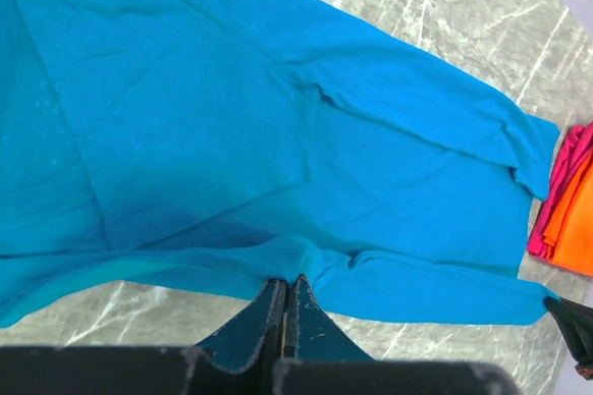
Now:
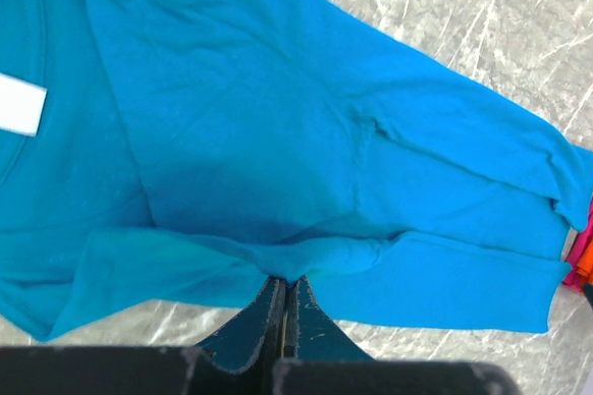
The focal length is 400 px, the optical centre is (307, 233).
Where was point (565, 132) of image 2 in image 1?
[519, 102]
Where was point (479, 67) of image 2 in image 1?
[424, 36]
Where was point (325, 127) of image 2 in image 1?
[268, 94]
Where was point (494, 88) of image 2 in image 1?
[441, 56]
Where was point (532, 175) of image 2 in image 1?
[488, 144]
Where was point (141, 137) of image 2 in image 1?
[74, 104]
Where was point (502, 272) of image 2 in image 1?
[468, 242]
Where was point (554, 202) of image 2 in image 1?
[513, 170]
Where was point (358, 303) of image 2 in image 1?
[318, 275]
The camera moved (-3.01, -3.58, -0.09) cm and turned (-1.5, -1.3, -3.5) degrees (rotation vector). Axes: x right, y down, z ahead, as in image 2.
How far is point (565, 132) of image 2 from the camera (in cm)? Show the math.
Match in image 1: (519, 102)
Lens distortion: small
With the camera's turn undone = (519, 102) rotated by (1.5, 1.3, 3.5) degrees = (541, 102)
Shift in y = 102 − 132 = -30 px
Pixels from centre = 102 − 233 = -131 px
Depth = (focal length × move down − pixels from centre × move ahead) ÷ shift = (400 × (-3.58) − (-131) × (-0.09)) ÷ (-30) = (-1432 − 11.79) ÷ (-30) = -1443.79 ÷ (-30) = 48.1 cm
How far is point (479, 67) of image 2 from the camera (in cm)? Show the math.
Match in image 1: (424, 36)
Lens distortion: small
With the camera's turn undone = (424, 36) rotated by (1.5, 1.3, 3.5) degrees = (448, 29)
Shift in y = 29 − 67 = -38 px
Pixels from centre = 29 − 233 = -204 px
Depth = (focal length × move down − pixels from centre × move ahead) ÷ shift = (400 × (-3.58) − (-204) × (-0.09)) ÷ (-38) = (-1432 − 18.36) ÷ (-38) = -1450.36 ÷ (-38) = 38.2 cm
